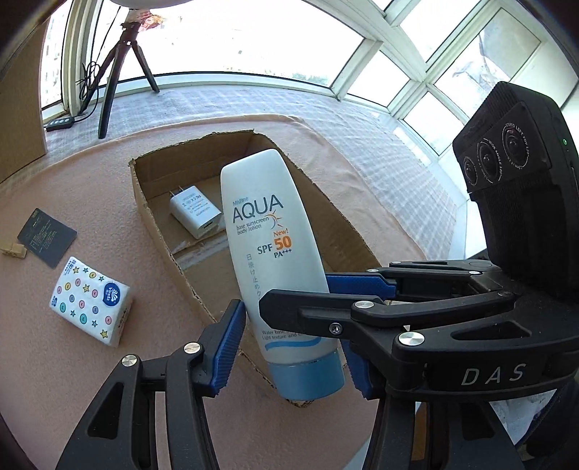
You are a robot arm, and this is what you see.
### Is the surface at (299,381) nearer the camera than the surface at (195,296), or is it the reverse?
surface at (299,381)

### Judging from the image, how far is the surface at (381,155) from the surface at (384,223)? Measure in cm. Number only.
33.2

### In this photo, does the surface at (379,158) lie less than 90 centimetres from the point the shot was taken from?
yes

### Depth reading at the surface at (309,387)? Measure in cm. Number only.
10.2

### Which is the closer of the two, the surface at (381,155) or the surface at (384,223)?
surface at (384,223)

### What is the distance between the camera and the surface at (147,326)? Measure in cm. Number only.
16.0

